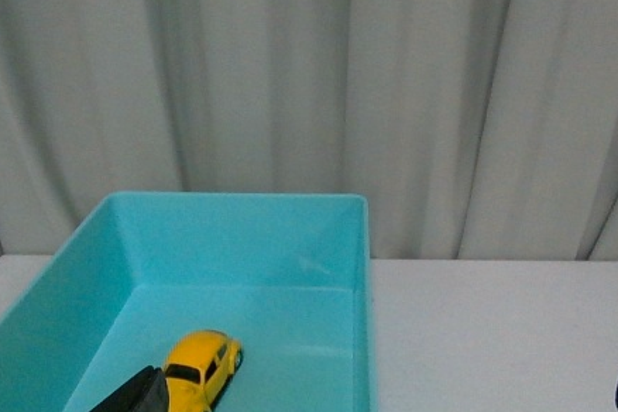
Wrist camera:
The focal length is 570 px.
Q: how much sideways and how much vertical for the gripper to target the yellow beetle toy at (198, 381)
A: left by 4 inches, then down by 8 inches
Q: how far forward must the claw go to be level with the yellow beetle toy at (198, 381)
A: about 9 inches
